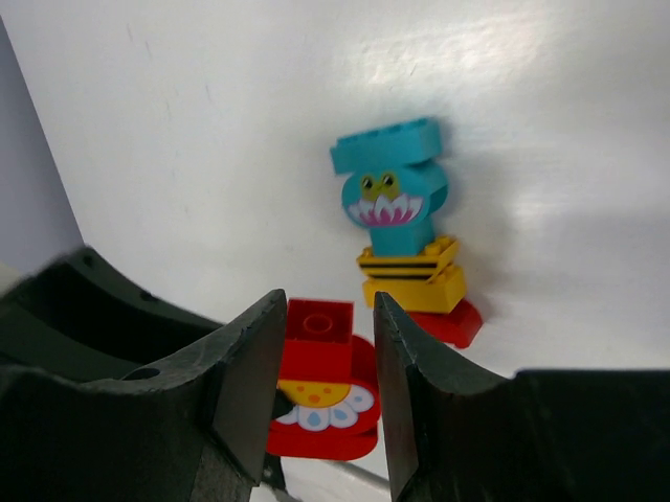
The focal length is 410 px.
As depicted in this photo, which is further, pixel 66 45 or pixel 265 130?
pixel 66 45

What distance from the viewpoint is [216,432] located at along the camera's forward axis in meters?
0.072

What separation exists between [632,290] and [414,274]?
12.2 centimetres

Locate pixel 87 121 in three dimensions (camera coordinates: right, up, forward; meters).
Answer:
(-0.311, 0.154, 0.493)

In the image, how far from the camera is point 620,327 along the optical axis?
236mm

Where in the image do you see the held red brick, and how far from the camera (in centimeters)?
(314, 366), 17.9 centimeters

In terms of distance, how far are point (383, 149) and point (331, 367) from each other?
0.133 metres

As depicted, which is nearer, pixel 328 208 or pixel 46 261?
pixel 328 208

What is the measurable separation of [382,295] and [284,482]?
0.484 metres

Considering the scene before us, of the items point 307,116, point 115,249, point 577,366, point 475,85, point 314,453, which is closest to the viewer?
point 314,453

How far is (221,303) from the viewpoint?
463mm

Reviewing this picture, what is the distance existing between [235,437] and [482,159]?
0.214 metres

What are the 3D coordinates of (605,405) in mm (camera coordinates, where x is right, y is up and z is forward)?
(21, -12, 32)

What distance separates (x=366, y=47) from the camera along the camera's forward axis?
0.262m

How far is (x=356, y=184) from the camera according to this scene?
0.265m

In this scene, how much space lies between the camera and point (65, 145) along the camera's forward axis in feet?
1.800

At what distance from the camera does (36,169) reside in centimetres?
60.3

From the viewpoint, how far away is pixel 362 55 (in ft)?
0.872
